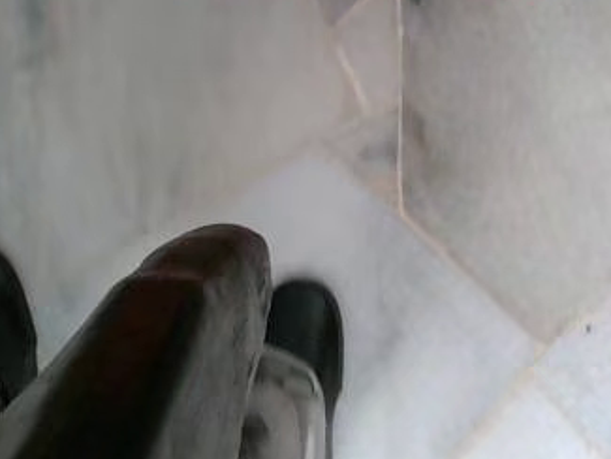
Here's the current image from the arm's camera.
the spot at pixel [205, 8] distance to camera ... 0.64 m
the spot at pixel [499, 31] distance from lens ... 0.61 m
distance camera to the spot at pixel [15, 74] ... 0.66 m
the spot at pixel [145, 0] depth (from camera) ... 0.64 m
